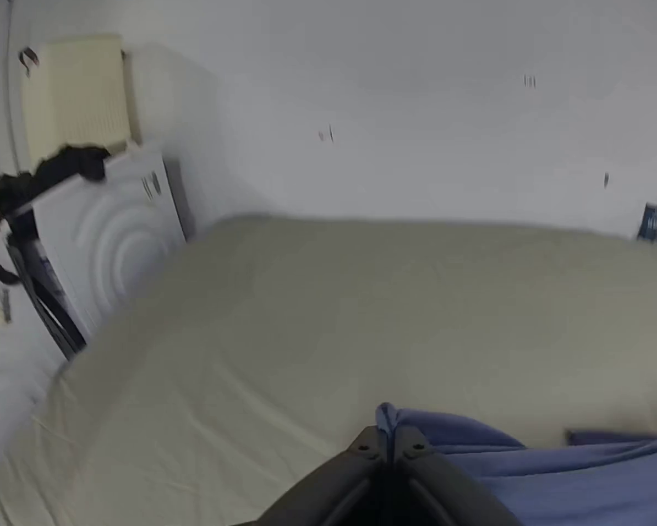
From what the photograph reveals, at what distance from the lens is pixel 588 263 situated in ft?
2.031

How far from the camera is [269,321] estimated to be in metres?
0.579

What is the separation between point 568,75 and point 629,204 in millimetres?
527

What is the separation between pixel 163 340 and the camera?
572 mm

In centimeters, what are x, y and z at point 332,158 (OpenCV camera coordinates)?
(0.5, -34.9, 101.3)

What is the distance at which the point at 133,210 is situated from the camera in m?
0.905

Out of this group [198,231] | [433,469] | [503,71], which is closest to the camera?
[433,469]

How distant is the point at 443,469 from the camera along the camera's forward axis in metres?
0.069

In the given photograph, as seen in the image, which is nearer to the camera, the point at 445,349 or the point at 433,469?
the point at 433,469

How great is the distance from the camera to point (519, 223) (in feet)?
3.042

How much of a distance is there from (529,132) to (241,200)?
103.4cm

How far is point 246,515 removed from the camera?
0.277 metres

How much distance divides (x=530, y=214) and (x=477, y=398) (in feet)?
2.646

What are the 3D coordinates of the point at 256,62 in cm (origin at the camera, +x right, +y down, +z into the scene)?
(-26.8, -66.6, 91.2)

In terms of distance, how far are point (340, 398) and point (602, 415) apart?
39.0 cm

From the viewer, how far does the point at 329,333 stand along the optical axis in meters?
0.531

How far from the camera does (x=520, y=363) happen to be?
0.401 m

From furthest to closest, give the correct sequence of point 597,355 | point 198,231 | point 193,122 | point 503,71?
point 198,231, point 193,122, point 503,71, point 597,355

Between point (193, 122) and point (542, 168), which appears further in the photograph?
point (193, 122)

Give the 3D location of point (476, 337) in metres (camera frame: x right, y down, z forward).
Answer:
(0.245, 0.123, 0.470)

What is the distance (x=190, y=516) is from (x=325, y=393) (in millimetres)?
257

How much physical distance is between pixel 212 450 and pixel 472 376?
0.390 m
